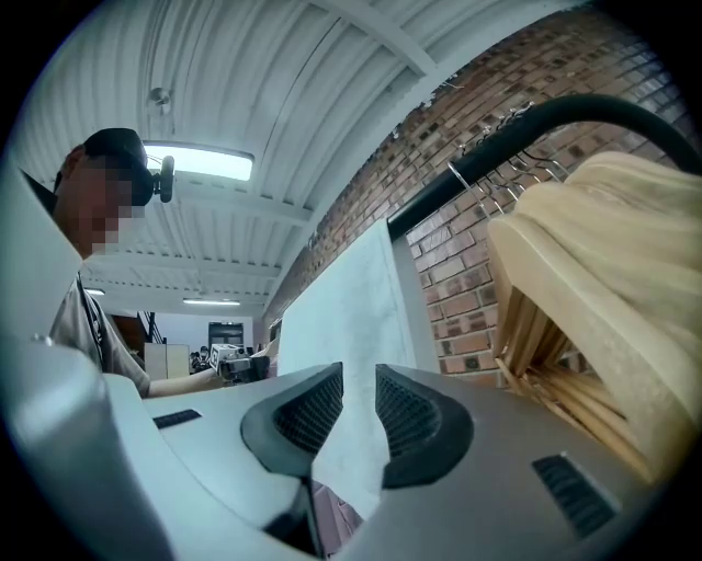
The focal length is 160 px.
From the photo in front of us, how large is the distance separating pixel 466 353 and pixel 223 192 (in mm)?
2107

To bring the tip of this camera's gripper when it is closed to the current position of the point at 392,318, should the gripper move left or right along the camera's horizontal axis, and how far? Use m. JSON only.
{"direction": "right", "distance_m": 0.040}

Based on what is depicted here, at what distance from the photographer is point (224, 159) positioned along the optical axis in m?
0.700

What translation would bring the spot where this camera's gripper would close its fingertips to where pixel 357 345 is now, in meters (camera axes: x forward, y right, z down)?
(0.074, 0.008, 0.016)

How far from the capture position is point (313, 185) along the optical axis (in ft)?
4.915

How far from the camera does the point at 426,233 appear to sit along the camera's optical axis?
0.580m

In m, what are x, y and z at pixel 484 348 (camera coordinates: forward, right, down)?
(0.388, 0.366, 0.184)

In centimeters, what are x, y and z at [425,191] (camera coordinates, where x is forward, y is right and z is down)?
(13.6, 6.4, -8.7)

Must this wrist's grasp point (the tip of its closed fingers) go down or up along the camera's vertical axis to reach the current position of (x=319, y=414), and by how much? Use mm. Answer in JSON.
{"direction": "down", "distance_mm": 20}

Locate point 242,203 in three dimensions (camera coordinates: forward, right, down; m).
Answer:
(1.334, -1.097, -0.791)

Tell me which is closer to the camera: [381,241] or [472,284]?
[381,241]

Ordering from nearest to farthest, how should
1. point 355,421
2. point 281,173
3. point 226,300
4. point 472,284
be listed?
1. point 355,421
2. point 472,284
3. point 281,173
4. point 226,300

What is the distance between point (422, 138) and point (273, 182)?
1383mm

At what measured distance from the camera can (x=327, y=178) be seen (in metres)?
1.444

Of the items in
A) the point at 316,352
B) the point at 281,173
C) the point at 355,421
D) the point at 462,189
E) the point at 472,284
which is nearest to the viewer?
the point at 462,189

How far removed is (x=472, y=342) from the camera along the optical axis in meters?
0.420

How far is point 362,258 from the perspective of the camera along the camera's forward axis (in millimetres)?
192

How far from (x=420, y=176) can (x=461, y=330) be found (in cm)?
61.5

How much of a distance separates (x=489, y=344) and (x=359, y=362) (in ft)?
1.415

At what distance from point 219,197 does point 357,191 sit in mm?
1328

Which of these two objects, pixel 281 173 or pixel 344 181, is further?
pixel 281 173

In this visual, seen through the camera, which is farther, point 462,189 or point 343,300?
point 343,300

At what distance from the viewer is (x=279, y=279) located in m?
2.596

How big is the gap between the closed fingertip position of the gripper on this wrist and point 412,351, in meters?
0.060

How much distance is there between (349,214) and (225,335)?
19.350 feet

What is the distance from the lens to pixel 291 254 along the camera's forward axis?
6.912 ft

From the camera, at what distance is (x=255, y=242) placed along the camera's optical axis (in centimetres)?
211.9
